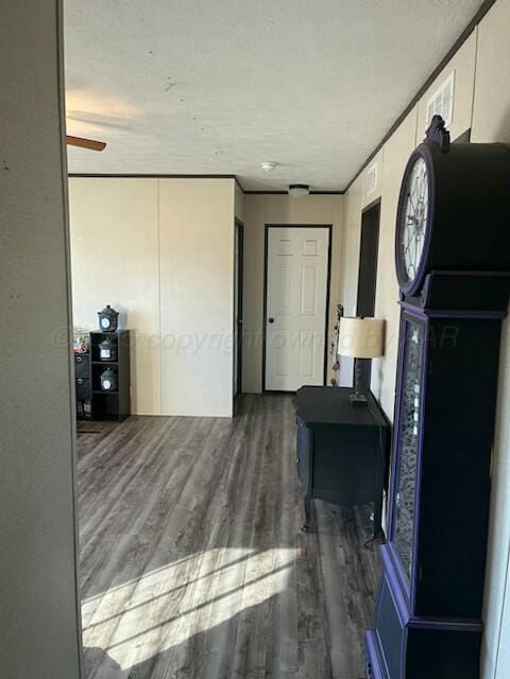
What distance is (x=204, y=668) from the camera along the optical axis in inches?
79.8

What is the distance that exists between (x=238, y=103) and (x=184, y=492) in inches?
102

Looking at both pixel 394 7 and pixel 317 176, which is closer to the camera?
pixel 394 7

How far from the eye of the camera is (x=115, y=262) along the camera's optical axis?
5266 mm

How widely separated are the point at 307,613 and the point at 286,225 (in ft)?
15.2

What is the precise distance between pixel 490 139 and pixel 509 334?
69 cm

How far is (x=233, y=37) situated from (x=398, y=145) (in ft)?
4.46

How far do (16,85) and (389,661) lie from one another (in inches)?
78.8

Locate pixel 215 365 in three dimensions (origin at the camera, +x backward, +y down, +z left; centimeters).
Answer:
(-531, 28, 42)

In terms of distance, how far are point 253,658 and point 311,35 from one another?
2.54m

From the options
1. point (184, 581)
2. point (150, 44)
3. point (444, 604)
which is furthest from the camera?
point (184, 581)

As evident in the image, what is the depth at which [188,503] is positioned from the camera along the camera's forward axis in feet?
11.3

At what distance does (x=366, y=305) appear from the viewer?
13.6ft

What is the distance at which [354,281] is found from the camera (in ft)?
15.7

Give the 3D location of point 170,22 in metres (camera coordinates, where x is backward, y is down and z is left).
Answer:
(-1.87, -1.19, 0.32)

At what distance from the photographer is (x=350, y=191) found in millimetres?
5414

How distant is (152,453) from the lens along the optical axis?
4.38 m

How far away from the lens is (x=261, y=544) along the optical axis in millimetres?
2955

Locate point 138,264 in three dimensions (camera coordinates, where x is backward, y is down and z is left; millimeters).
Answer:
(-5250, -787, 1223)

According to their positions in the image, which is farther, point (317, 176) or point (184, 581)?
point (317, 176)

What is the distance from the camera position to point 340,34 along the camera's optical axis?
194 centimetres

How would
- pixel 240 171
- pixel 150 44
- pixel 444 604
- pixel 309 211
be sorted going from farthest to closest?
pixel 309 211, pixel 240 171, pixel 150 44, pixel 444 604

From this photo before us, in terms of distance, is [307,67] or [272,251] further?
[272,251]
